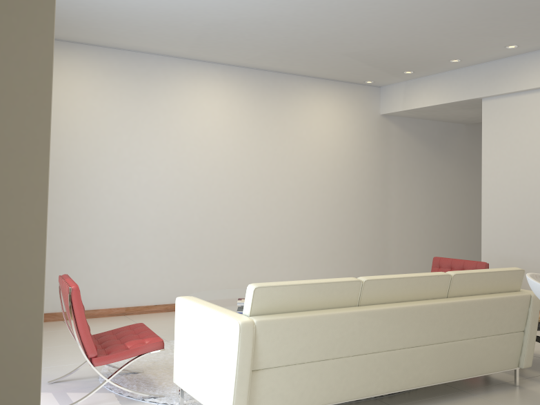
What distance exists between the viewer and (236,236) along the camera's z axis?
26.7 feet

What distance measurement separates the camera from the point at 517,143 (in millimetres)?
7212

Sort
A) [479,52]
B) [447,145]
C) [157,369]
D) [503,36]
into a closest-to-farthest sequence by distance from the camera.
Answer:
[157,369]
[503,36]
[479,52]
[447,145]

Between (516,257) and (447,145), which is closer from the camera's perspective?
(516,257)

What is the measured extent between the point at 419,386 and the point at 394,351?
0.40m

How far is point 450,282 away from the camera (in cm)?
425

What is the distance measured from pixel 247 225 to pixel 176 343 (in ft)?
13.4

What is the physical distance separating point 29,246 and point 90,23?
17.9 ft

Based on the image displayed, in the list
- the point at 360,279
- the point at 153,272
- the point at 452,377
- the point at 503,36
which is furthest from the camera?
the point at 153,272

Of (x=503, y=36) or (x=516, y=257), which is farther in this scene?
(x=516, y=257)

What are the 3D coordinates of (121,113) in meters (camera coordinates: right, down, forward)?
(-1.78, -1.07, 7.38)

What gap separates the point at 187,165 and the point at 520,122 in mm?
4130

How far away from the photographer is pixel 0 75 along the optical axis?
53.9 inches

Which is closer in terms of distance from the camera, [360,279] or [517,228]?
[360,279]

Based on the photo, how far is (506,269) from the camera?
4.55 meters

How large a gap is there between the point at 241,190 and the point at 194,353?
440cm

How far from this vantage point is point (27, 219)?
4.61 feet

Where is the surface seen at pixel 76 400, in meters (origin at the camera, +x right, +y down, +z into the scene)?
(-1.33, 1.36, 4.34)

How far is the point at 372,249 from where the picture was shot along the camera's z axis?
9280 millimetres

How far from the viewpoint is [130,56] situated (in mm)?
7415

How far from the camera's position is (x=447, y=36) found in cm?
641

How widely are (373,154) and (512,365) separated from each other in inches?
198

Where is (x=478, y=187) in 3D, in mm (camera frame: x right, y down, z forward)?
(3611, -261, 10412)
